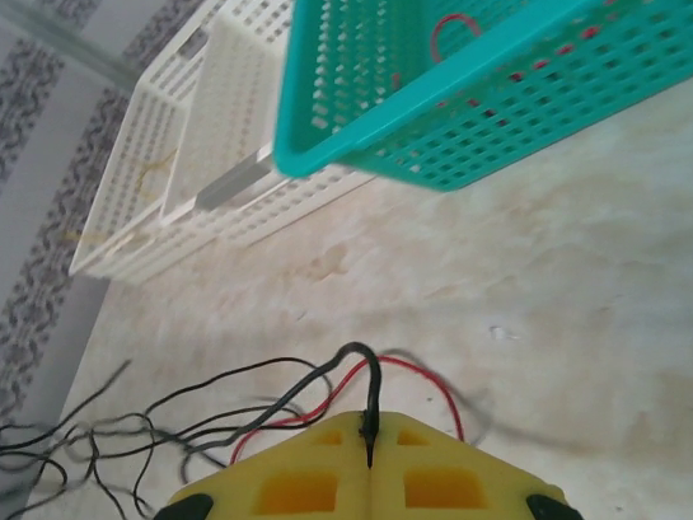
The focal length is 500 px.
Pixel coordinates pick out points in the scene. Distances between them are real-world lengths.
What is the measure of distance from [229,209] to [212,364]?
0.14 meters

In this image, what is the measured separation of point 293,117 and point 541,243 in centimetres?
14.7

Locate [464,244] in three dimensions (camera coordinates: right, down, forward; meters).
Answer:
(0.069, -0.009, 0.288)

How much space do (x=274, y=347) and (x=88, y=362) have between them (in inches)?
16.86

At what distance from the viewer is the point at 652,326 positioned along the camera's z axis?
0.20 meters

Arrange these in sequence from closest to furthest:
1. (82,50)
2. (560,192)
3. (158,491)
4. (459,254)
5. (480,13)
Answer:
1. (560,192)
2. (459,254)
3. (480,13)
4. (158,491)
5. (82,50)

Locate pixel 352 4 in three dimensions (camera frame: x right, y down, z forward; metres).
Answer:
(0.005, -0.181, 0.349)

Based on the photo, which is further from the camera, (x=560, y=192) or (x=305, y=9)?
(x=305, y=9)

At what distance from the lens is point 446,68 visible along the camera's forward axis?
7.34 inches

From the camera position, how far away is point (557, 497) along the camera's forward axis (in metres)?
0.06

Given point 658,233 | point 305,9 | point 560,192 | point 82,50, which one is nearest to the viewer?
point 658,233

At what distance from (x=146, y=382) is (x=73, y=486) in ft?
0.52

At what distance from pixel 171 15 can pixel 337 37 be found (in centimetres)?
53.9

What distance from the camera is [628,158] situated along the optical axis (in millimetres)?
232

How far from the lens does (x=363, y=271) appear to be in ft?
1.13

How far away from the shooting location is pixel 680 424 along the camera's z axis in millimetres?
179

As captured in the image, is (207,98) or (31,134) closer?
(207,98)

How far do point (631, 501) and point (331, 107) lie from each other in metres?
0.24

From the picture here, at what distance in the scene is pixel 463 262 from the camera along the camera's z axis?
0.928 ft

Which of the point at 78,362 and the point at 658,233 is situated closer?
the point at 658,233

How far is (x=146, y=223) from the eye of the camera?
496mm

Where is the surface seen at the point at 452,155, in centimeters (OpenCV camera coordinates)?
(5.6, -5.5, 26.1)

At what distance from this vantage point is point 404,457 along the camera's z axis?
7.4 centimetres
